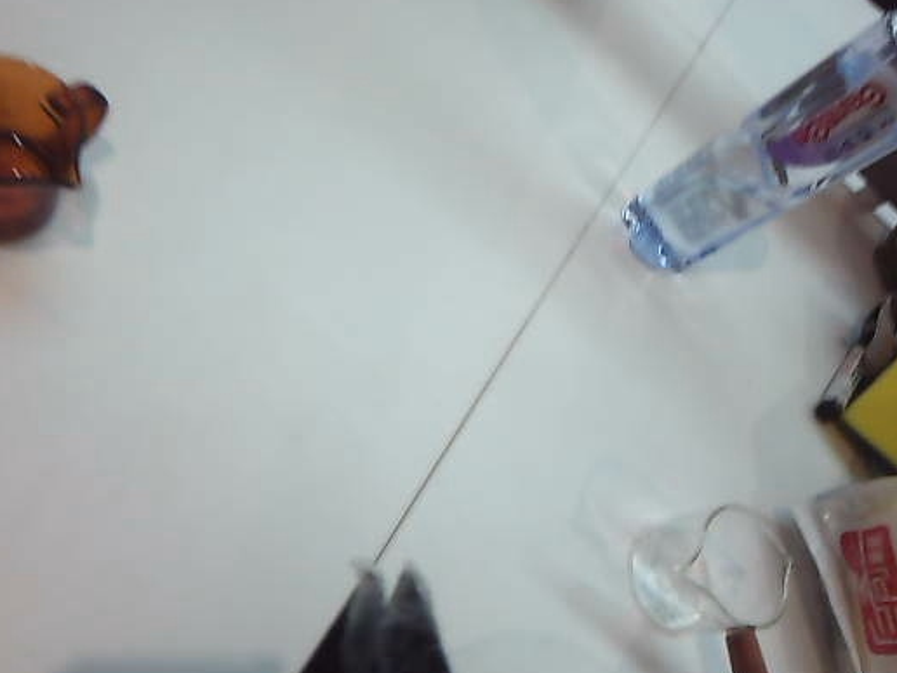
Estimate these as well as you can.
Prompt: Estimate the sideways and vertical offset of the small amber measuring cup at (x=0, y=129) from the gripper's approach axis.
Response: 187 mm left; 36 mm down

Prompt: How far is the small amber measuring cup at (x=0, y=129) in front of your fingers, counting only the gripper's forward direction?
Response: Approximately 244 mm

